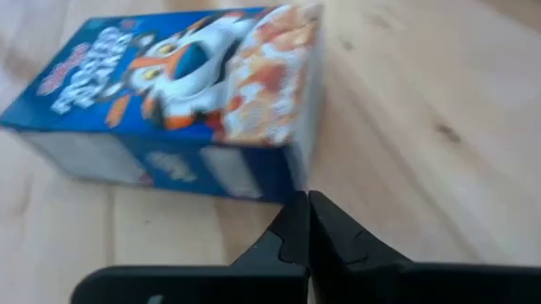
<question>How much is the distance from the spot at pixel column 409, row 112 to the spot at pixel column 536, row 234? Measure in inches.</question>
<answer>2.6in</answer>
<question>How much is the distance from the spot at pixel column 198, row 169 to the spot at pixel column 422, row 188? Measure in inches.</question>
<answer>3.4in</answer>
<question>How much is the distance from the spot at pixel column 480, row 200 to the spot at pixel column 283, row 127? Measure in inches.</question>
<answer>3.2in</answer>
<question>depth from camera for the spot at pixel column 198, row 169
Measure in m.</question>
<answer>0.112m</answer>
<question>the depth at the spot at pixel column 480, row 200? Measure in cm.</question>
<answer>11.0cm</answer>
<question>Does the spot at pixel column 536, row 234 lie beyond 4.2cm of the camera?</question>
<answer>Yes</answer>
